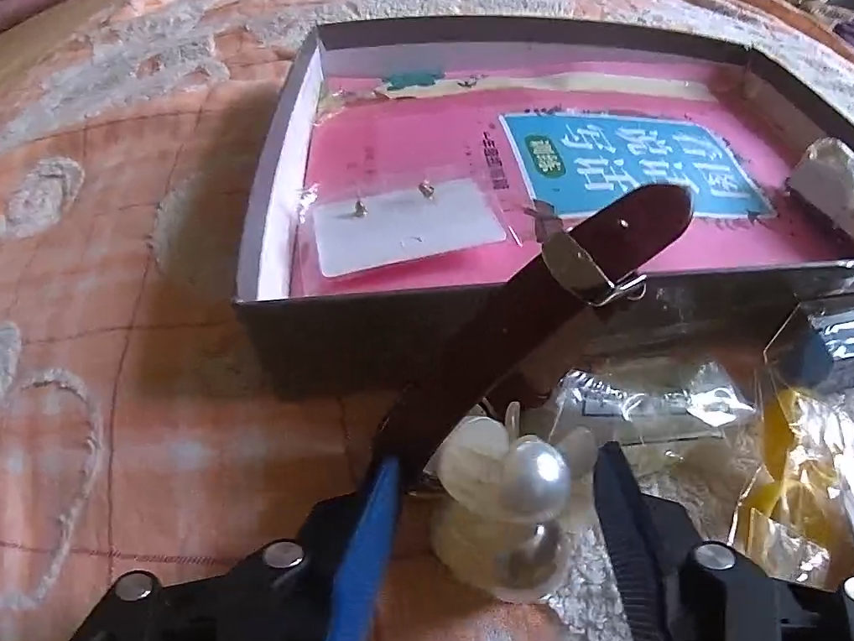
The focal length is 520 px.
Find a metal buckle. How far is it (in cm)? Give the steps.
Pixel: (569, 262)
Edges: (541, 248), (634, 300)
Span in pixels = √((634 − 541)² + (300 − 248)²) = 107 px
Physical span ≈ 2.0 cm
Depth = focal length × physical span / span in pixels = 520 × 2.0 / 107 = 9.7 cm
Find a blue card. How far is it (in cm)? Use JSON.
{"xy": [578, 160], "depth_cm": 22.0}
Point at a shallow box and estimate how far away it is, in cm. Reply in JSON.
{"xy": [392, 111], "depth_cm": 24.5}
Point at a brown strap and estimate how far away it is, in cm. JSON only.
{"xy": [653, 216], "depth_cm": 9.3}
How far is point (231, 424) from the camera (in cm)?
13.4
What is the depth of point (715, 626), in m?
0.062
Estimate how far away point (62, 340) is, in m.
0.143
